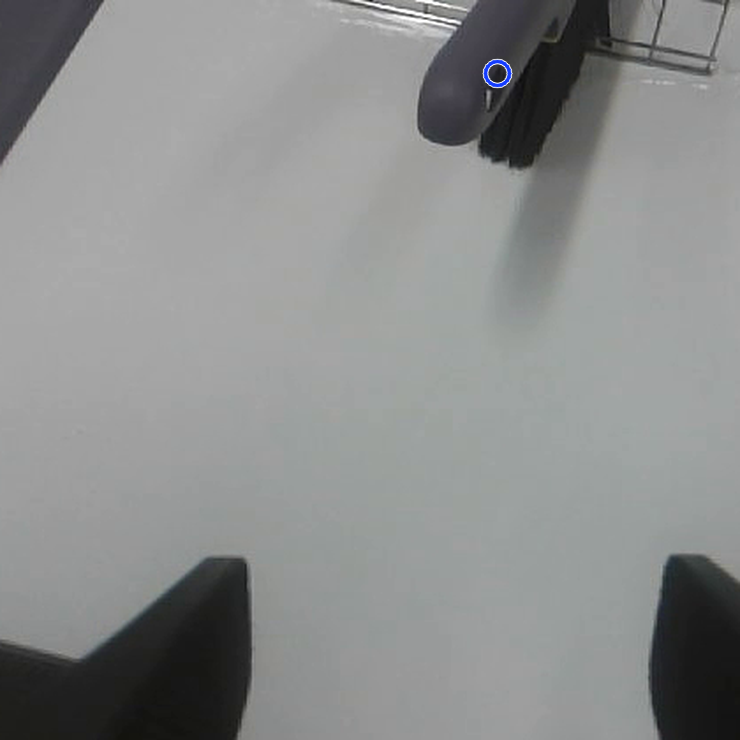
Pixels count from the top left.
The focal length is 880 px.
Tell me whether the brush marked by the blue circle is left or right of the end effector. right
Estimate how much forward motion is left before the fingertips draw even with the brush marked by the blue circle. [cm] 25.0 cm
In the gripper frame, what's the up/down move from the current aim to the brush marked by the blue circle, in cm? 6.6 cm up
